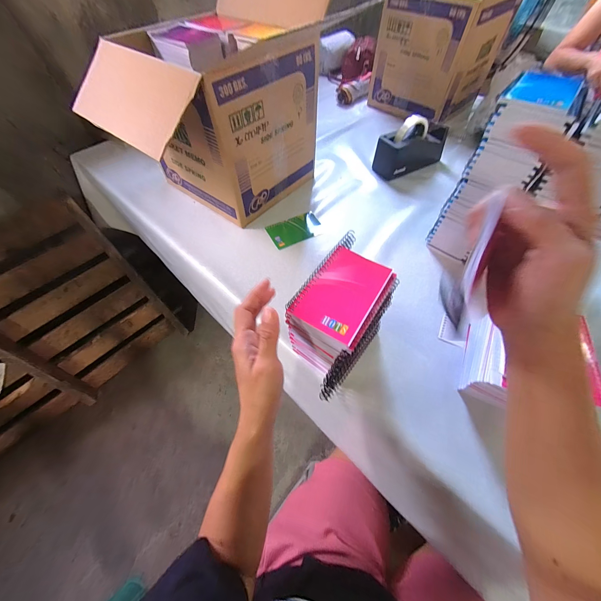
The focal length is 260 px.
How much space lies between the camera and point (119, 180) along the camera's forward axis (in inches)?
27.68

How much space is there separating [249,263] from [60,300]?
0.886 metres

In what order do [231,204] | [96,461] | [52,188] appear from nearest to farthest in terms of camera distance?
[231,204] < [52,188] < [96,461]

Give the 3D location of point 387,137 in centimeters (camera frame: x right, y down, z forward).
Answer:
(22.4, -42.0, 66.6)

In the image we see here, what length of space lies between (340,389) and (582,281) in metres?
0.316

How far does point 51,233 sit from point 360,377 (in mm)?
1102

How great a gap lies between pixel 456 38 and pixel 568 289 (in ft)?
2.910

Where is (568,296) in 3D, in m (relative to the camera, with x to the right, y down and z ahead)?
(0.168, -0.002, 0.162)

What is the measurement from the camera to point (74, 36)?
731mm

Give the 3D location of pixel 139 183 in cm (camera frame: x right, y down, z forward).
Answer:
(-43.4, -31.4, 69.8)

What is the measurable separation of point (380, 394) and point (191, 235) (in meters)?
0.541

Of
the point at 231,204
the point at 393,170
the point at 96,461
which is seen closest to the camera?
the point at 231,204

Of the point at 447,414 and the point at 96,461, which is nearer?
the point at 447,414

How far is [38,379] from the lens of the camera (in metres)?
1.001

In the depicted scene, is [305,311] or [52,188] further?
[52,188]

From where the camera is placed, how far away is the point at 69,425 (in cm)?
109.2

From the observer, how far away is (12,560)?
0.872m

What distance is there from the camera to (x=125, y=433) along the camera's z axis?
3.567 ft

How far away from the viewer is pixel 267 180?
58.8 centimetres

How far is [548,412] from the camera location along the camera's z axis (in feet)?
0.621

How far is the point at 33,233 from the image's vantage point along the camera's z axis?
844mm

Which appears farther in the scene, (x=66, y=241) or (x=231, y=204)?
(x=66, y=241)

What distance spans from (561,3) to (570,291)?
272.3 cm
